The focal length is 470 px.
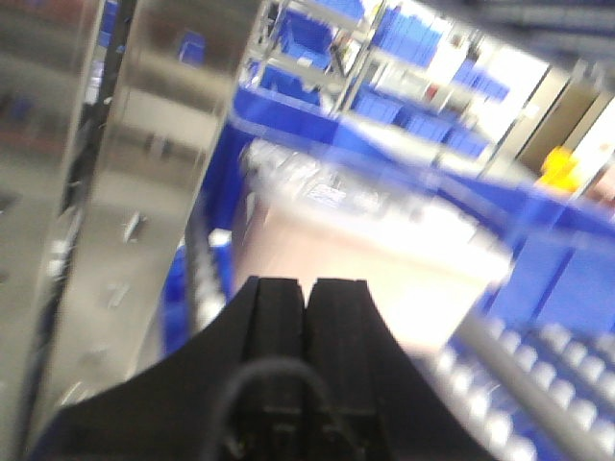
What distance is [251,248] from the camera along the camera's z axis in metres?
0.460

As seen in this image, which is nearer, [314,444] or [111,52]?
[314,444]

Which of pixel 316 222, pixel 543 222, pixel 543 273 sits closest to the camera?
pixel 316 222

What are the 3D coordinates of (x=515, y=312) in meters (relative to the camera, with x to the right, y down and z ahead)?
(0.337, 0.158, 0.739)

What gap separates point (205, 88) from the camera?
0.221m

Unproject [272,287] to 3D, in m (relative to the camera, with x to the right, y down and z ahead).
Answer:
(-0.006, 0.019, 0.114)

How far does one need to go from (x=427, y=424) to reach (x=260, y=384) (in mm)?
26

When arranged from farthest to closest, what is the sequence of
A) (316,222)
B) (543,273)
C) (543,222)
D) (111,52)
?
(543,222), (543,273), (316,222), (111,52)

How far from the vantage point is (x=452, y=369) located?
578 mm

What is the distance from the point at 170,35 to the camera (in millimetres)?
208

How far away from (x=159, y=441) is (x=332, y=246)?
1.322 ft

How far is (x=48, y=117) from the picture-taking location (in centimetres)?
20.1

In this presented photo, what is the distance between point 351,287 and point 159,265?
183 mm

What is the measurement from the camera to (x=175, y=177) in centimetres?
24.1

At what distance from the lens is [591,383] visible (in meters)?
0.694

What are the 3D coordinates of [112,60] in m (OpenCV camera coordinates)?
(-0.077, -0.063, 0.202)

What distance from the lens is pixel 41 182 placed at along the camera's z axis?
0.215m

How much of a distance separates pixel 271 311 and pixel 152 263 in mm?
182

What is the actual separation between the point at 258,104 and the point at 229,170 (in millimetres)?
304

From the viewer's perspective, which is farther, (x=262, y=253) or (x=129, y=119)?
(x=262, y=253)

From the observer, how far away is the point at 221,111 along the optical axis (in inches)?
8.91

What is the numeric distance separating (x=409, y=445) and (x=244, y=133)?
2.031ft

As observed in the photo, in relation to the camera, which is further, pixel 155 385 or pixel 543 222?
pixel 543 222
